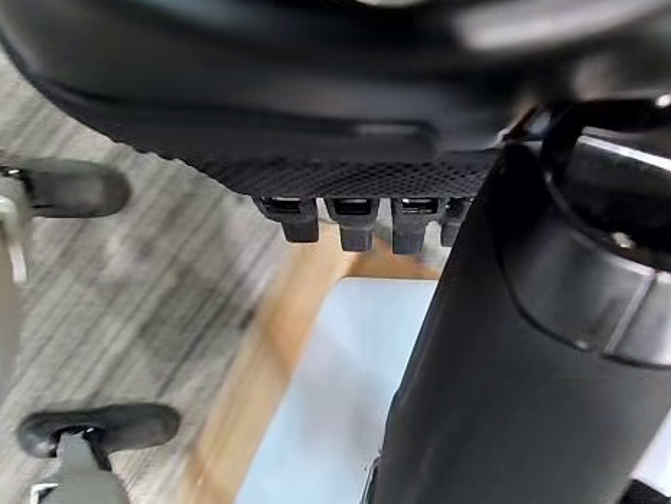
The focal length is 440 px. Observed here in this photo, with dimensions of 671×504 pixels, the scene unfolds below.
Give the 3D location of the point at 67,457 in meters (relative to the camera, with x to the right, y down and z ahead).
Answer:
(-0.286, 0.222, 0.495)

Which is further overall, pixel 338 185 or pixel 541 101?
pixel 338 185

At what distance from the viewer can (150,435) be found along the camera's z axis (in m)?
0.581

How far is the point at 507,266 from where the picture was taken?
4.9 cm

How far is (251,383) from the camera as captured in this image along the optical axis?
23.60 inches

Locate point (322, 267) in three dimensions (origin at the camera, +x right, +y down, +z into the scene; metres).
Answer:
(-0.016, 0.022, 0.577)

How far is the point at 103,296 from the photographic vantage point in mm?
579

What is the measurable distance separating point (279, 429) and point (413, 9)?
490 mm

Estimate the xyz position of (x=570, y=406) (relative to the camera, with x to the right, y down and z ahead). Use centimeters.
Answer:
(2.8, 1.9, 4.9)

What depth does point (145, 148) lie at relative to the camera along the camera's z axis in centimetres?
6.9

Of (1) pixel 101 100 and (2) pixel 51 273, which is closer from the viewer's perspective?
(1) pixel 101 100

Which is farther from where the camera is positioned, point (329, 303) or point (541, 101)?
point (329, 303)

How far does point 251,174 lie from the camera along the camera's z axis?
8.9 centimetres

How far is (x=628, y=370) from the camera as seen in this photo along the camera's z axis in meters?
0.046

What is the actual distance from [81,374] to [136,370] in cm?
6.0

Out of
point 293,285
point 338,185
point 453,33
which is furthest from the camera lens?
point 293,285

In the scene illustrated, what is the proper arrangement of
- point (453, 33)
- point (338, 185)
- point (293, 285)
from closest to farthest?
point (453, 33) < point (338, 185) < point (293, 285)

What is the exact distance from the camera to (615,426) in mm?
49

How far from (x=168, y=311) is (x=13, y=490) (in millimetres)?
285

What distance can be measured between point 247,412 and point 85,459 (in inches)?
6.82

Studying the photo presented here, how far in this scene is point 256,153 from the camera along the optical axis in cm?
6.7

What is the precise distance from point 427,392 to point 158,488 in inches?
27.82

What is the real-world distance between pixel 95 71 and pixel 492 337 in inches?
2.14
